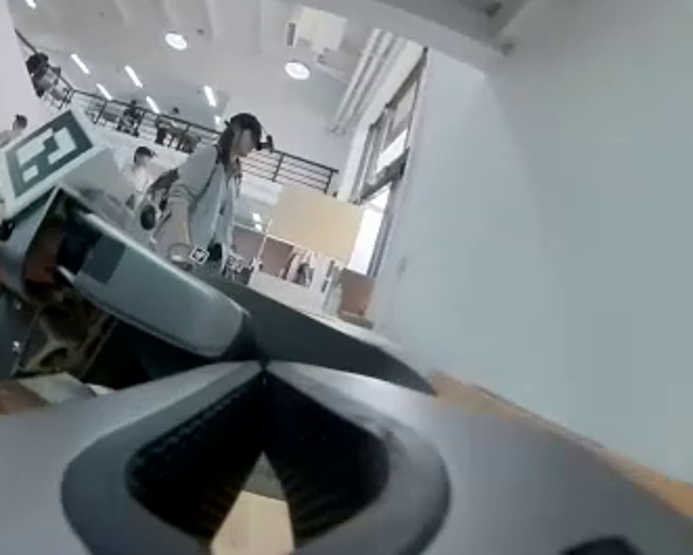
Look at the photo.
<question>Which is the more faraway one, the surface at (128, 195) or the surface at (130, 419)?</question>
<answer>surface at (128, 195)</answer>
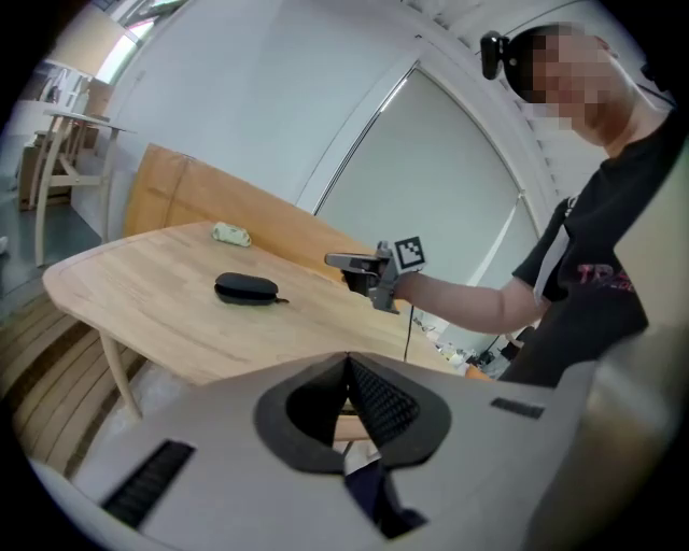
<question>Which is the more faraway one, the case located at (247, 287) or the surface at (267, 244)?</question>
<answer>surface at (267, 244)</answer>
